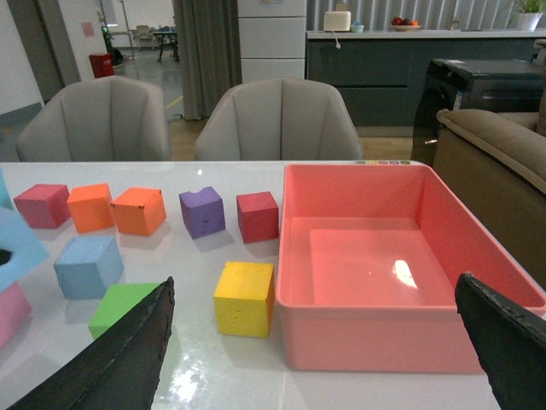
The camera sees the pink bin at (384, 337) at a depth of 33 centimetres.
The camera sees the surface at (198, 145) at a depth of 97 centimetres.
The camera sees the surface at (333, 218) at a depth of 62 centimetres.
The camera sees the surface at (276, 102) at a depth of 102 centimetres.
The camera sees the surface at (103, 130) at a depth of 110 centimetres.
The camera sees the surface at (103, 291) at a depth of 46 centimetres.
